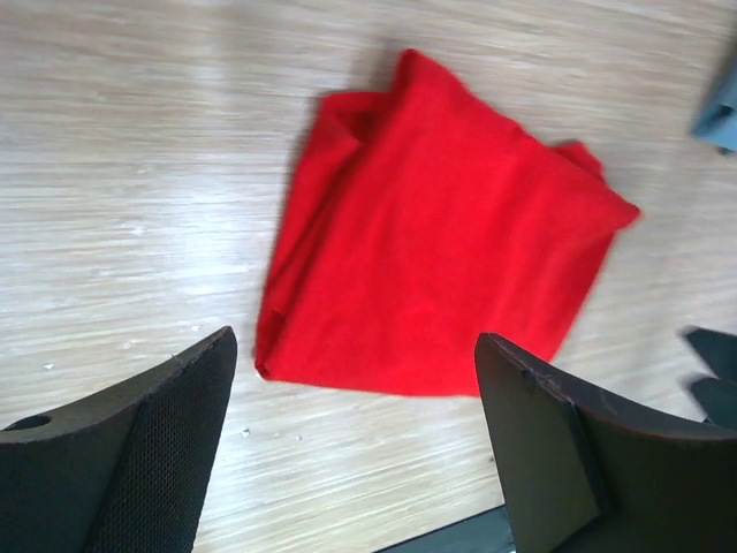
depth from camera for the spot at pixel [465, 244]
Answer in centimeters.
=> 32.6
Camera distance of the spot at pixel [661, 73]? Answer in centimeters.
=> 33.9
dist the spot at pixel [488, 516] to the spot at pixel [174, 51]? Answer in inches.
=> 22.9
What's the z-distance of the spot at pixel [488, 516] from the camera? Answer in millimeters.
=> 557
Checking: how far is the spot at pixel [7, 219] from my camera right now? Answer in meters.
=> 0.213
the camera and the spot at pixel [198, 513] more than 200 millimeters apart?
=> no
